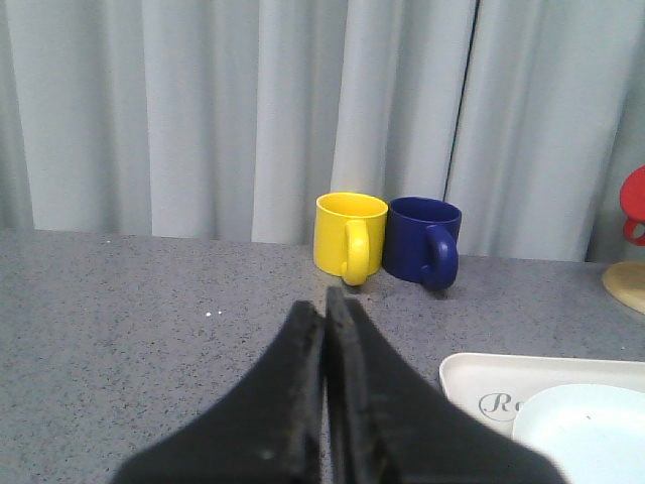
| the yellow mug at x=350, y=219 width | 0.084 metres. |
